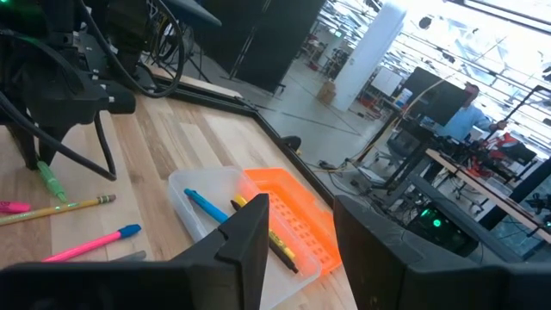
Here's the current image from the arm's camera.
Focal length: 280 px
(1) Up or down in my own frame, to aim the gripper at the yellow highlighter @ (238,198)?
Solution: down
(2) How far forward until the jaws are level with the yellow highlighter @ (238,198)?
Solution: 12.0 inches
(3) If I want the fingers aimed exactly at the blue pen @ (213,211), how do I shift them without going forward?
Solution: 3.9 inches left and 6.0 inches down
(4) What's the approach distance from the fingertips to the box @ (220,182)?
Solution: 12.2 inches
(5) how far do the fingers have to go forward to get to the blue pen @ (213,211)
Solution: 9.6 inches
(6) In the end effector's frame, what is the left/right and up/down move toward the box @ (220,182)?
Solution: 3.9 inches left and 5.5 inches down
